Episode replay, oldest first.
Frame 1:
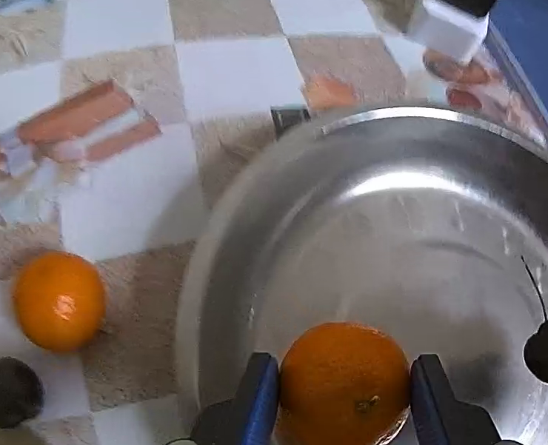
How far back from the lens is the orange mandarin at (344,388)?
107mm

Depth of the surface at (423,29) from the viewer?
270mm

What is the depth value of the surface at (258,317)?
179mm

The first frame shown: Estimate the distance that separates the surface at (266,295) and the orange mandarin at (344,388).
79mm

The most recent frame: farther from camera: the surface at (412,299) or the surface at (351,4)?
the surface at (351,4)

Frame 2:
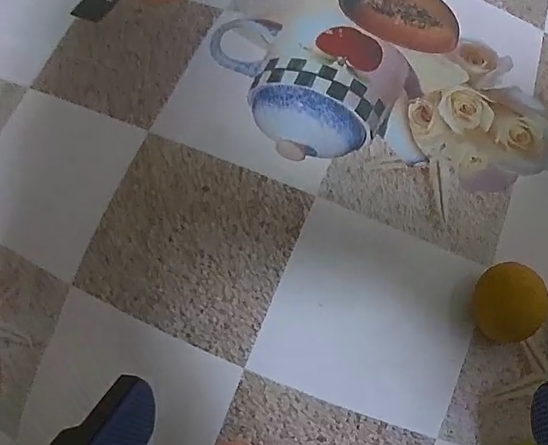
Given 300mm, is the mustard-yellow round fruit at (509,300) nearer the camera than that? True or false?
true

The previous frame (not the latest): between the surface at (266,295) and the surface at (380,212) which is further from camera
the surface at (380,212)

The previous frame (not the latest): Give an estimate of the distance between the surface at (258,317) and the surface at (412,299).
71mm

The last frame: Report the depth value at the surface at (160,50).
172mm

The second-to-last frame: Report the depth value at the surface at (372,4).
291mm

